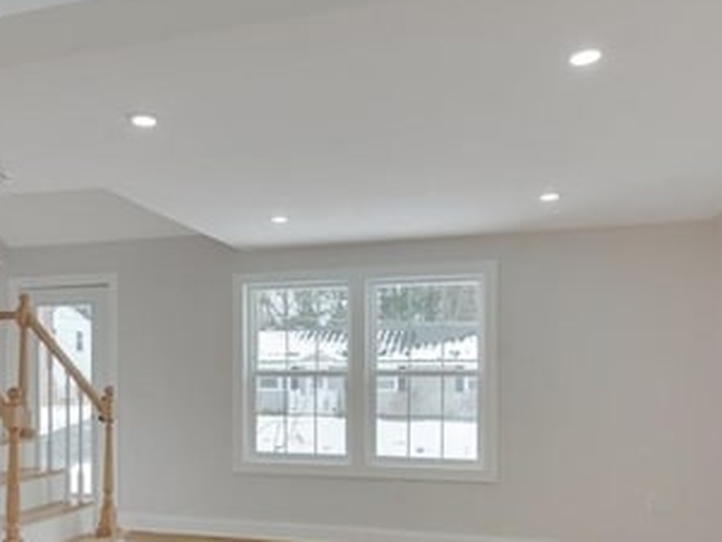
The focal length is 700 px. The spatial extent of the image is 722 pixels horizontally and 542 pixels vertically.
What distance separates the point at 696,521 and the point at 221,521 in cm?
342

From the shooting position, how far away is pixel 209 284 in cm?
562

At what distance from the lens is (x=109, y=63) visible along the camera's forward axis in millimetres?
2326

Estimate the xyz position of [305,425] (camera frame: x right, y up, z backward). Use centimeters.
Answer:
(-46, -125, -543)

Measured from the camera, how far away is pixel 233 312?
5564mm

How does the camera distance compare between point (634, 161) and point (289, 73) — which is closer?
point (289, 73)

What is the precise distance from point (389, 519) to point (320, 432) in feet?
2.80

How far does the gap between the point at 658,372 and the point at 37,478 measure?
4.27m

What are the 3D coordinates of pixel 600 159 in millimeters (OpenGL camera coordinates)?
(1110, 499, -3530)

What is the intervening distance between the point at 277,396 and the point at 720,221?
3323 millimetres

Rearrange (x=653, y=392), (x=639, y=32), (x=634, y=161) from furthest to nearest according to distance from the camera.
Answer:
(x=653, y=392), (x=634, y=161), (x=639, y=32)

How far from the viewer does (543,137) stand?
320 centimetres

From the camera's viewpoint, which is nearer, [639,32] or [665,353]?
[639,32]

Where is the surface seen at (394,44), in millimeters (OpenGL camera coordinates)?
(87, 681, -2278)

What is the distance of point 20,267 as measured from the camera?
231 inches

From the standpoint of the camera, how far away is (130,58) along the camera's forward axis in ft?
7.53

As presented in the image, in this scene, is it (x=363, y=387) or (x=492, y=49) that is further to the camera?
(x=363, y=387)

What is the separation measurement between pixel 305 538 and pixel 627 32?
13.9 ft

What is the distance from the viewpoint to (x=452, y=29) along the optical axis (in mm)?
2204

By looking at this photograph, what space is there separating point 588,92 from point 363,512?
3.58 meters

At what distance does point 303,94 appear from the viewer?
2.63 meters

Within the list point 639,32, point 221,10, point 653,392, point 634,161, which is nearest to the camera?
point 221,10

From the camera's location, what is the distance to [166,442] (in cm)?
551
